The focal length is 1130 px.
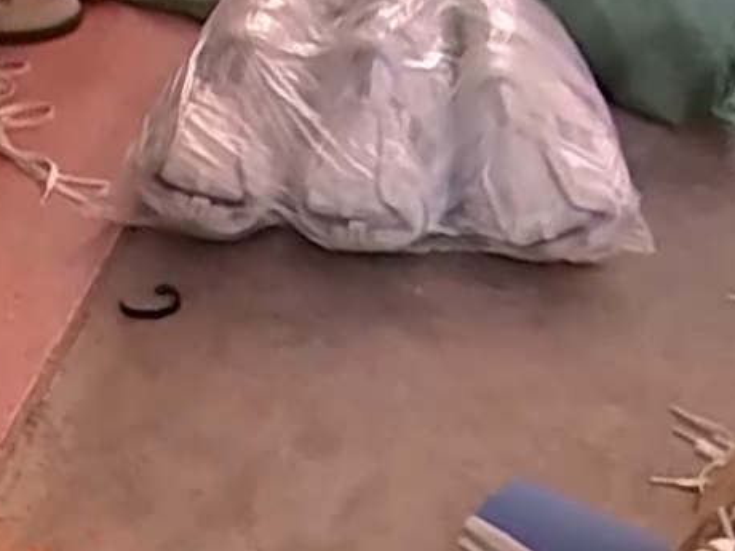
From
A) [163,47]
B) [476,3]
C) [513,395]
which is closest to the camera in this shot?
[513,395]

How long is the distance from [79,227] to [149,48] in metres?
0.408

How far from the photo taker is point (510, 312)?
3.577ft

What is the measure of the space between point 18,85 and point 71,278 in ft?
1.388

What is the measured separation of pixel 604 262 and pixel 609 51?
352 mm

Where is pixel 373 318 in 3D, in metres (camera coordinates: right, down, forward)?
(0.005, 0.041, 1.081)

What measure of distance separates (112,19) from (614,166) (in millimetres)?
832

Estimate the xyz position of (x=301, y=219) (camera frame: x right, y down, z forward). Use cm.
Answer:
(-6.3, -5.3, 108.2)

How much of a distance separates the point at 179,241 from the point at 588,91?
43.9 centimetres

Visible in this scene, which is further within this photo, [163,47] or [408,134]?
[163,47]

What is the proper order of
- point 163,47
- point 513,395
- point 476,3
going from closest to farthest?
point 513,395 → point 476,3 → point 163,47

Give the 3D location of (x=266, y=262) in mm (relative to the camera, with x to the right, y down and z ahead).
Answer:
(-99, -12, 1104)

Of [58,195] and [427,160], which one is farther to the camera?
[58,195]

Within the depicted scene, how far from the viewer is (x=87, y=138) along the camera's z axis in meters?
1.336

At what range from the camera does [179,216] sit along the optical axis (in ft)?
3.570

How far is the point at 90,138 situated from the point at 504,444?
0.673 meters

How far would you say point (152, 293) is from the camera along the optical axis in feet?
3.634

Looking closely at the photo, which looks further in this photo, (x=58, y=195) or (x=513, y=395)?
(x=58, y=195)

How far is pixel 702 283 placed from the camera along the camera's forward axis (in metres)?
1.068

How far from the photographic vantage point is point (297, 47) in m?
1.160

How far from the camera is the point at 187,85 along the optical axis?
1090 mm

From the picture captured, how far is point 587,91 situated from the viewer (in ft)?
3.782

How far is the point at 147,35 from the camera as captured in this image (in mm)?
1529
